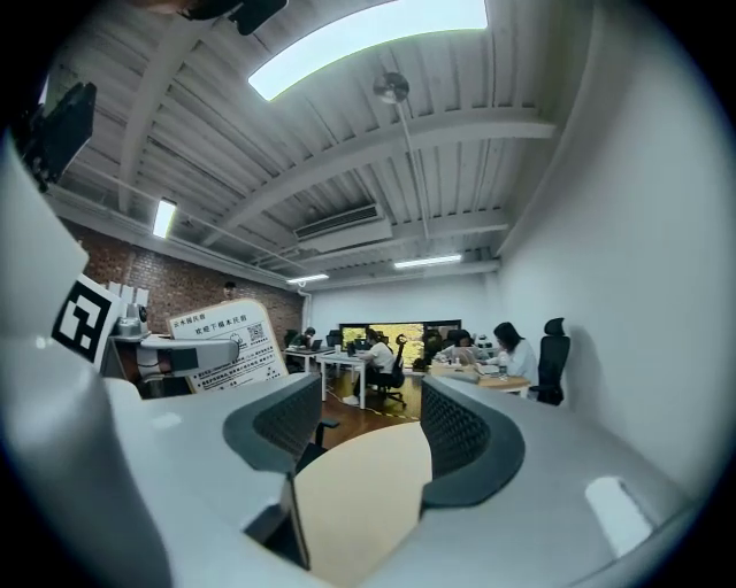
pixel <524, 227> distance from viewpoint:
1.86 metres
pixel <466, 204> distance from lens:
2.22 metres
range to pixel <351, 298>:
4.89 metres
